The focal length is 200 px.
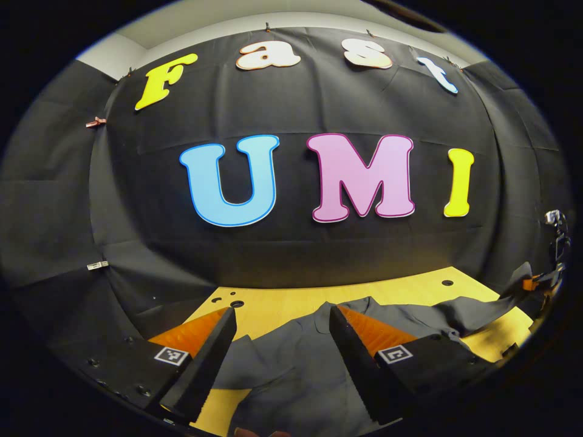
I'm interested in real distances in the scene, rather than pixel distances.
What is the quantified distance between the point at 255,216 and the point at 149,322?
71.7 centimetres

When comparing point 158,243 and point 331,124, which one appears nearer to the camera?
point 331,124

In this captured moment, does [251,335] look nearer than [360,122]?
Yes

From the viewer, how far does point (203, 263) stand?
0.685 m

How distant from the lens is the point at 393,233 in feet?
2.055

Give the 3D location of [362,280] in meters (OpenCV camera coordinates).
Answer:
(0.284, 0.278, 0.702)

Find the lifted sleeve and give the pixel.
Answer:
(476, 309)

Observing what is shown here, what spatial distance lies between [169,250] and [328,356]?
0.689 meters

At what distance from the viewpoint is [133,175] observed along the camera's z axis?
1.852 ft

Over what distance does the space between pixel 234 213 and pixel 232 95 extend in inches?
18.66

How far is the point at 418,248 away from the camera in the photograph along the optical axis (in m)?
0.638

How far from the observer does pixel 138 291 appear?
570mm

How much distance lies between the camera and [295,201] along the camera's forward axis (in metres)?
0.615

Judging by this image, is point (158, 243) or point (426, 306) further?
point (158, 243)

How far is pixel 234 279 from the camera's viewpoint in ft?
2.395

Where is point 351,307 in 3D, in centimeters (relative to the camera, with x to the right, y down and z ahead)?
(20.1, 32.6, 55.2)

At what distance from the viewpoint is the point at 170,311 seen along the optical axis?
2.133 ft

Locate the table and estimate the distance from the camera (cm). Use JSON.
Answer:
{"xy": [288, 297], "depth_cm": 66.1}

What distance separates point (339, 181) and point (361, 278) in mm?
432
